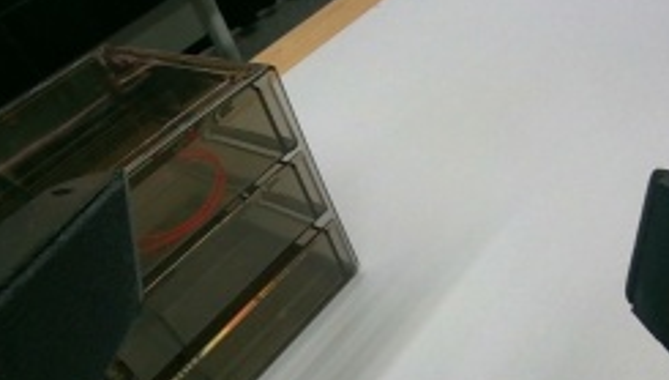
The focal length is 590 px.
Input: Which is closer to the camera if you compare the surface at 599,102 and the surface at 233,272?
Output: surface at 233,272
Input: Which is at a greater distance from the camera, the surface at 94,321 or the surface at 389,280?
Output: surface at 389,280
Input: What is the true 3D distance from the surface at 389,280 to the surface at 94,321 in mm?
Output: 184
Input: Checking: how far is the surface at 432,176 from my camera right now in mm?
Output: 306
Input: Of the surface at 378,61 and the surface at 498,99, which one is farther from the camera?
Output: surface at 378,61
